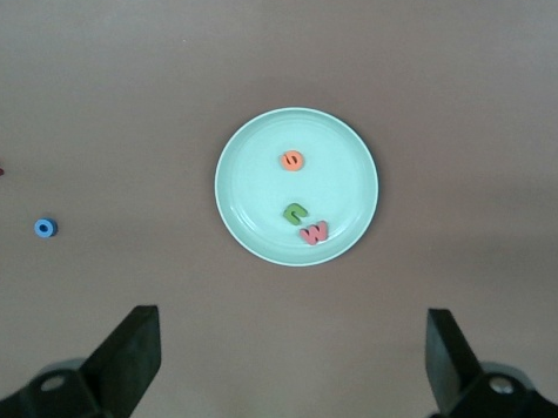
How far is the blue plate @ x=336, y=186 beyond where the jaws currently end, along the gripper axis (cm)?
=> 40.4
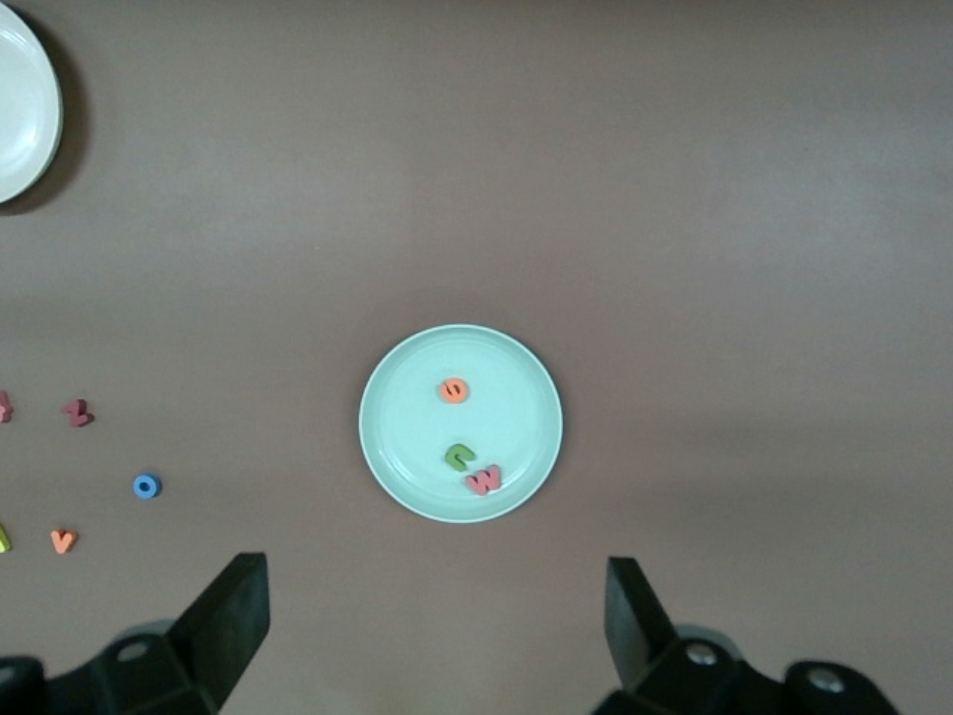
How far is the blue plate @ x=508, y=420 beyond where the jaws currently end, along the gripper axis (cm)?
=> 41.2
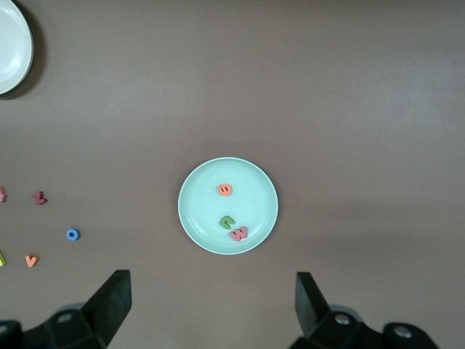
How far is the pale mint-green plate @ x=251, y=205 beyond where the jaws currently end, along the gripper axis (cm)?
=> 40.8
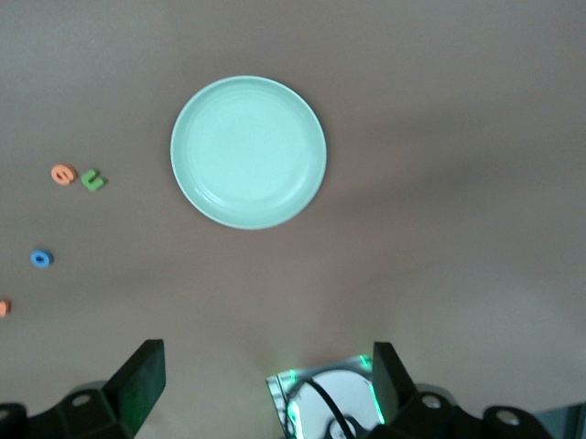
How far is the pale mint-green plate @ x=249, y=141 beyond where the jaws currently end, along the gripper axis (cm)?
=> 32.1
